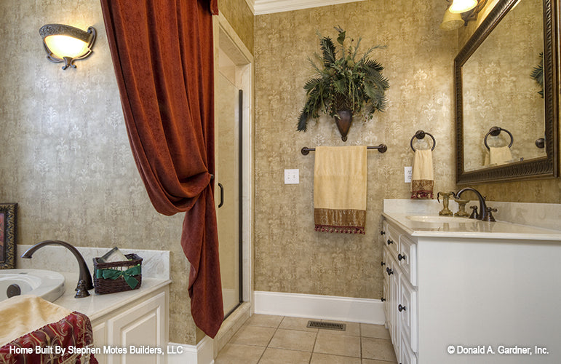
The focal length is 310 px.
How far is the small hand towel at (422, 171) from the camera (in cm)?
225.6
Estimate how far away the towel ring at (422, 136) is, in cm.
235.7
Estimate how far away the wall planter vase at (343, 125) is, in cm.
241.0
